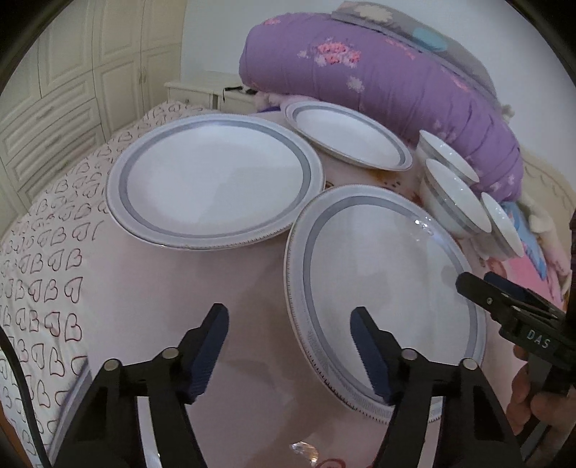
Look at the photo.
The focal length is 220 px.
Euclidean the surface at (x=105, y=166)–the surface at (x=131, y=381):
1.096 meters
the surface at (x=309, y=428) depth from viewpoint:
0.113 meters
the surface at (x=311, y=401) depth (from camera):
0.125 meters
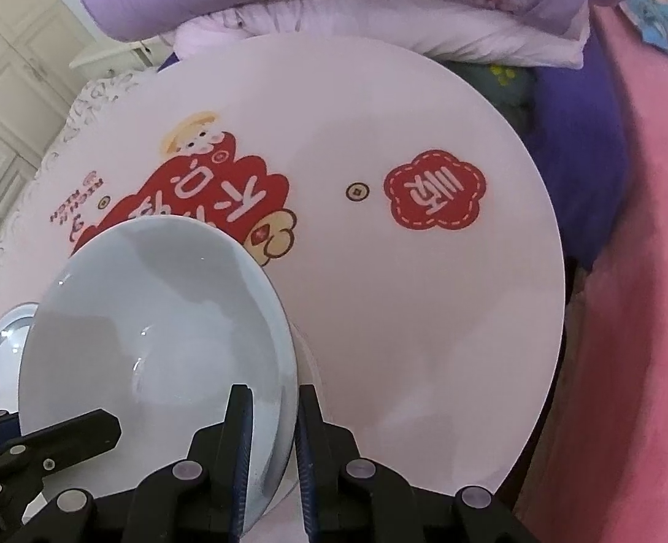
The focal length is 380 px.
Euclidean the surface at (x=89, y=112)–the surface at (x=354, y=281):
1.394 meters
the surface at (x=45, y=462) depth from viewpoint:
0.099 meters
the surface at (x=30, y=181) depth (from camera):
1.307 meters
